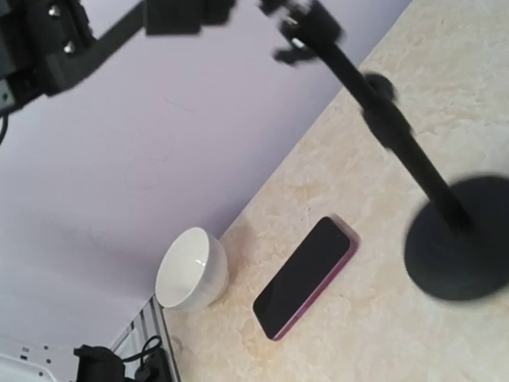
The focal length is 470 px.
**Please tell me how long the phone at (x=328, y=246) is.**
I make the phone at (x=328, y=246) about 15.2 centimeters.

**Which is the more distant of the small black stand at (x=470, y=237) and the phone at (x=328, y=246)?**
The phone is more distant.

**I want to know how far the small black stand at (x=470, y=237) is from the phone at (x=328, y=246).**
They're about 19.5 centimeters apart.

